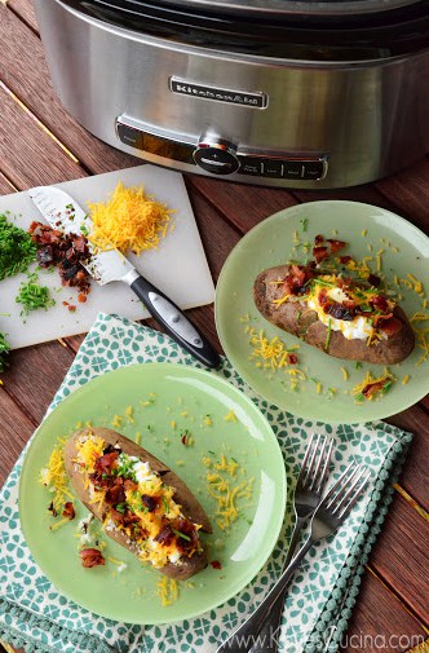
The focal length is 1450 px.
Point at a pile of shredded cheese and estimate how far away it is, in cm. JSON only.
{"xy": [129, 221], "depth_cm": 125.5}
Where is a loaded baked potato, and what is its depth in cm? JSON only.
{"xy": [335, 313], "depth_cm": 117.8}
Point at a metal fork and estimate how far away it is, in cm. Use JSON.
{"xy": [318, 532], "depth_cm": 117.7}
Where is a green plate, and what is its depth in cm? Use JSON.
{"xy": [164, 441], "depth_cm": 121.3}
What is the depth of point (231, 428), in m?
1.21
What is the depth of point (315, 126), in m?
1.11
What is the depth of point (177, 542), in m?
1.14
